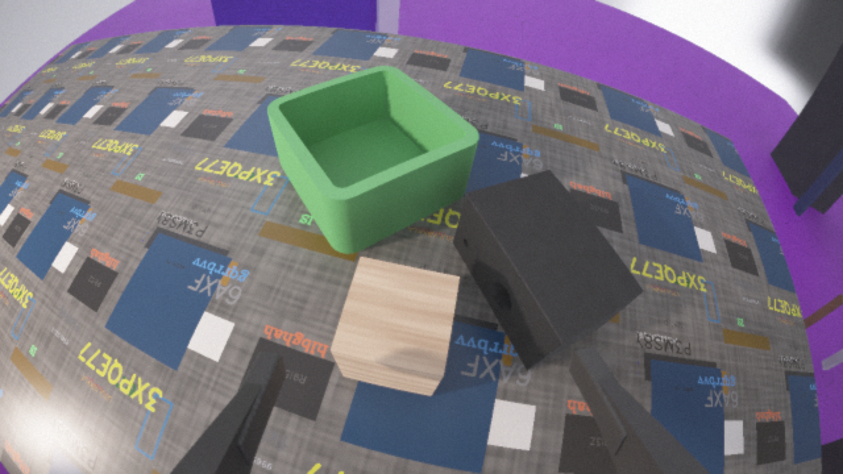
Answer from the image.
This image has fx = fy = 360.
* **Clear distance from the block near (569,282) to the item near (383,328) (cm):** 2.6
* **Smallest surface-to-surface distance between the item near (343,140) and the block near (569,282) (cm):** 2.5
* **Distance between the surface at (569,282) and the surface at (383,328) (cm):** 8.6
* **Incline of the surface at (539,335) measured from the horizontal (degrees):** 90
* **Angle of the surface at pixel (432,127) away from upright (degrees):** 0
